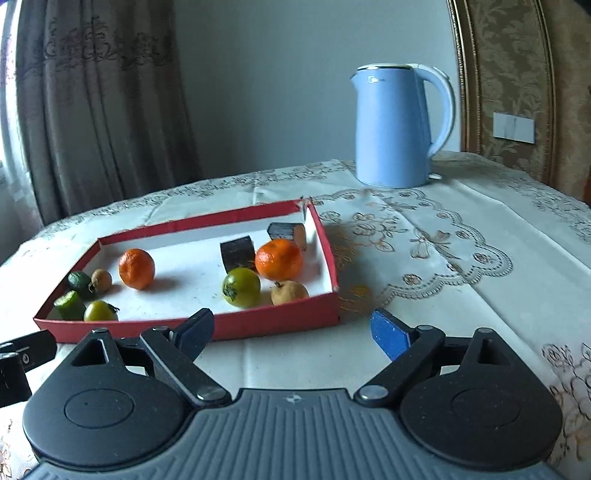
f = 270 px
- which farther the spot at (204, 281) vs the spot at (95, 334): The spot at (204, 281).
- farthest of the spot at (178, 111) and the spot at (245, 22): The spot at (178, 111).
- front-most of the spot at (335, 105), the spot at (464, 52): The spot at (464, 52).
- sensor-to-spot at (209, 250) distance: 32.8 centimeters.
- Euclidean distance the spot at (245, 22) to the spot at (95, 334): 132.9 centimeters.
